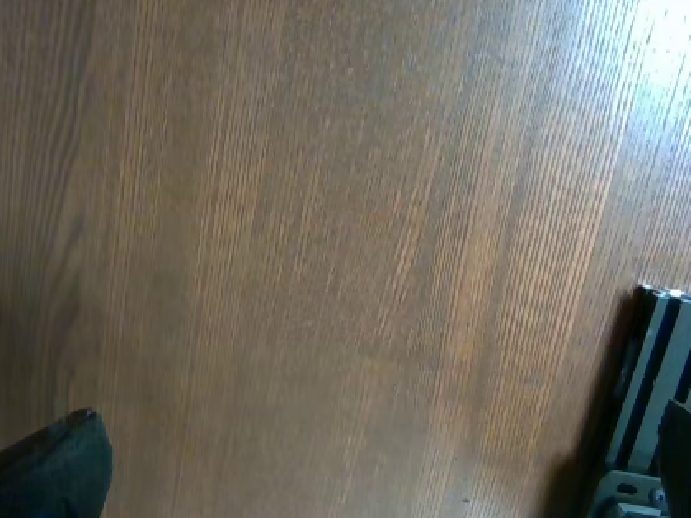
For point x=365, y=233 and point x=88, y=426, which is farther from the camera?

point x=365, y=233

Depth reading at point x=98, y=180 (millimeters)?

308

Need depth of point x=363, y=466 from the camera. In millimeters, please.

340

Point x=244, y=30 and point x=134, y=395: which is further from the camera?

point x=134, y=395

How much distance lies between point x=117, y=398 and point x=244, y=30, point to point (millimeters)?

234

